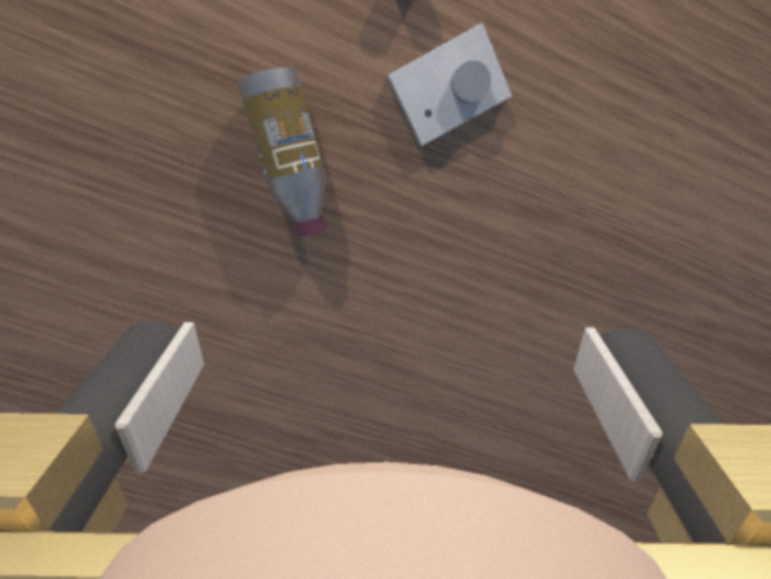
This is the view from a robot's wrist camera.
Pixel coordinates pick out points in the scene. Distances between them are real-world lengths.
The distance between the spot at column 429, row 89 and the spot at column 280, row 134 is 0.14 m.
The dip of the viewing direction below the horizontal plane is 74 degrees.
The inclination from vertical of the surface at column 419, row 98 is 90 degrees.
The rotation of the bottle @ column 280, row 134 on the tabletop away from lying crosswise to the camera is 76 degrees.
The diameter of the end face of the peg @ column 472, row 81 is 0.03 m.
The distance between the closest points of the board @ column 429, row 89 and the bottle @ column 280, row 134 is 0.08 m.
